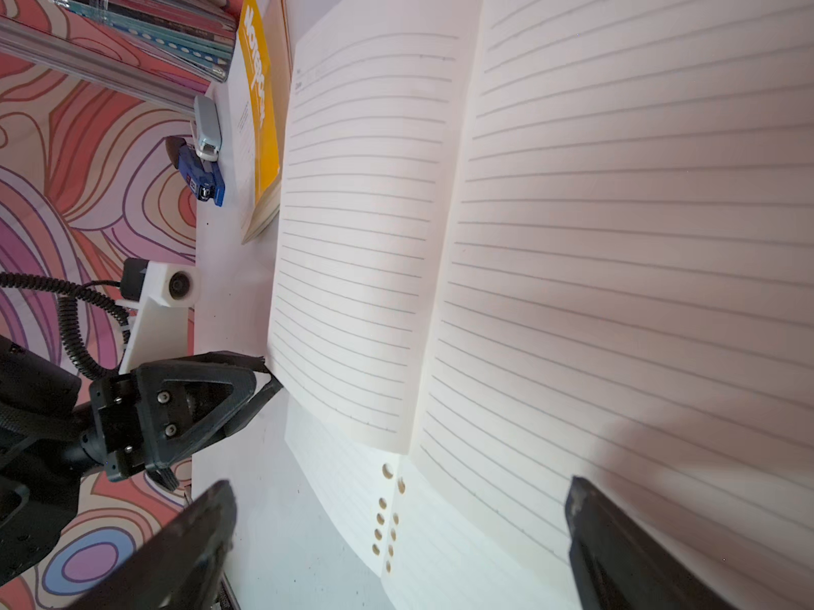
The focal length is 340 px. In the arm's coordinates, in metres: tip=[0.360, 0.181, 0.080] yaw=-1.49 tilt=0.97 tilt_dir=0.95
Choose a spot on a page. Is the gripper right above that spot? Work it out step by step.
Page: at (668, 333)
Spot straight below the gripper: (523, 452)
Error right in the image: about 0.051 m
Error up in the image: about 0.044 m
Image right, in the arm's axes = (cos(yaw), sin(yaw)) = (cos(-1.49), sin(-1.49)) = (0.081, -0.997)
Image up, in the arm's axes = (-sin(yaw), cos(yaw)) = (0.997, 0.081)
Move = error right * image right + error up * image up = 0.051 * (0.081, -0.997) + 0.044 * (0.997, 0.081) = (0.048, -0.047) m
Goal = tip + move = (0.360, 0.181) + (0.048, -0.047) = (0.408, 0.134) m
Length of the move = sqrt(0.048^2 + (-0.047)^2) = 0.067 m
Lined up (within 0.02 m)? 0.067 >= 0.02, so no
